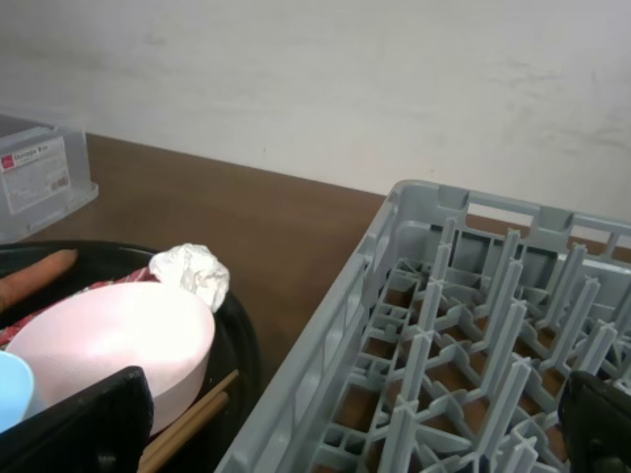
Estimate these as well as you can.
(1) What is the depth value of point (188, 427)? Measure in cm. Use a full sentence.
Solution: The depth of point (188, 427) is 26.5 cm.
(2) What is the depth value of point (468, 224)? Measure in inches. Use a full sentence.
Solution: The distance between the lens and point (468, 224) is 17.4 in.
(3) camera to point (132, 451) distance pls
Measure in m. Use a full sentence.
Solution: The camera sees point (132, 451) at a depth of 0.091 m.
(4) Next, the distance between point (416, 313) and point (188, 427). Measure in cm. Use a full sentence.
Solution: Point (416, 313) and point (188, 427) sit about 20.0 cm from each other.
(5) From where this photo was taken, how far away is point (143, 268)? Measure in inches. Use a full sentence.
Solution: Point (143, 268) sits 15.5 in from the camera.
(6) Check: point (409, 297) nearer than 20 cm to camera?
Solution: nope
